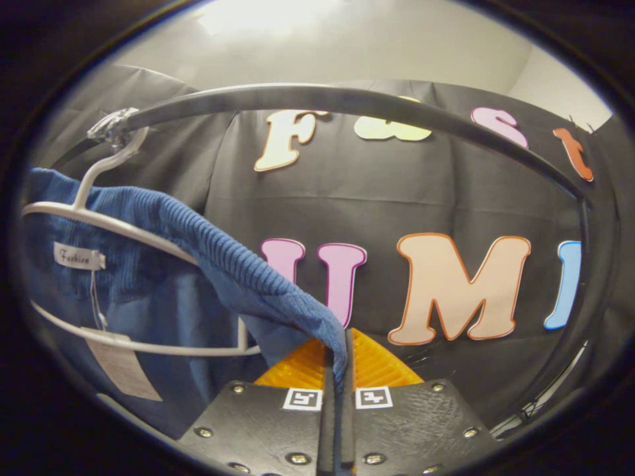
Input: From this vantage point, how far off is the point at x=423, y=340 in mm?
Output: 391
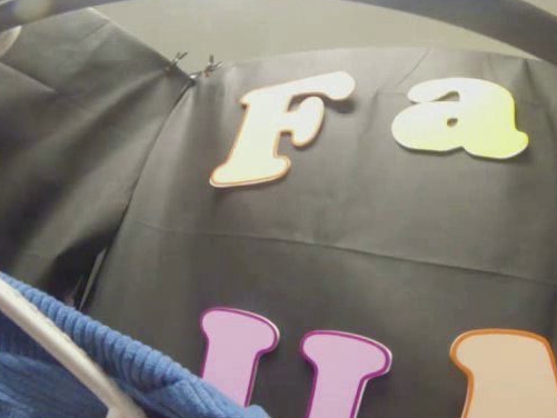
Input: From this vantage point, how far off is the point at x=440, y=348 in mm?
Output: 361
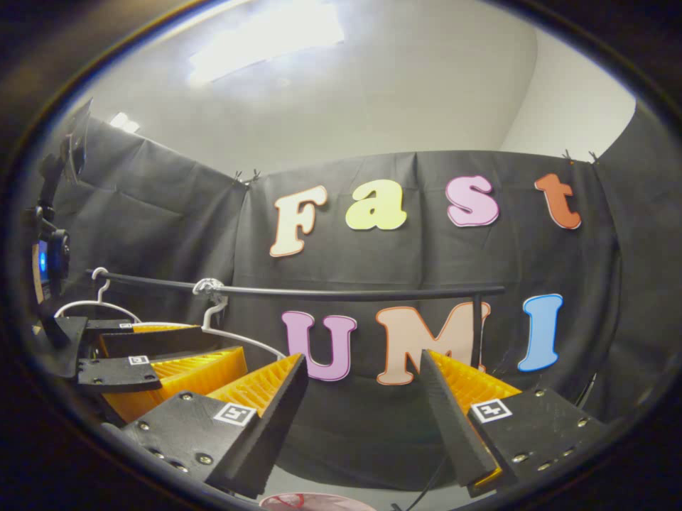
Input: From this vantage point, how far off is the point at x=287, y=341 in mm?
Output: 789
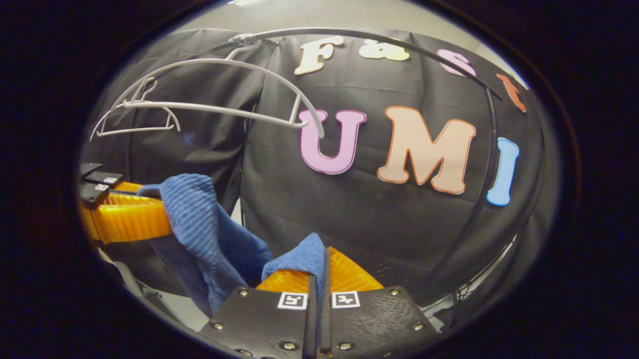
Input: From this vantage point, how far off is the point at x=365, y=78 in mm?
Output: 500
